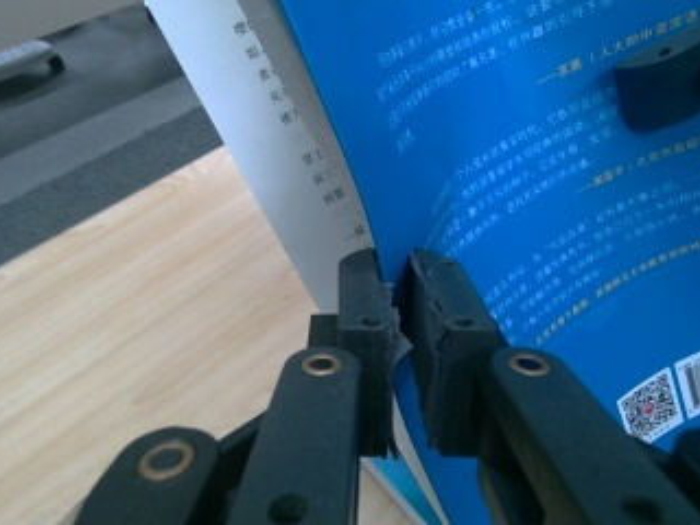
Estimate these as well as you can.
Question: Tell me the distance between the camera and the spot at (569, 176).
[A] 0.11 m
[B] 0.07 m
[C] 0.22 m
[D] 0.15 m
Answer: [D] 0.15 m

Question: Tell me the distance between the camera and the back cover at (585, 165).
[A] 0.09 m
[B] 0.15 m
Answer: [B] 0.15 m

Question: Tell me the distance between the camera and the spot at (114, 416).
[A] 0.18 m
[B] 0.31 m
Answer: [B] 0.31 m

Question: Tell me the distance between the camera and the spot at (187, 123).
[A] 0.69 m
[B] 1.47 m
Answer: [B] 1.47 m

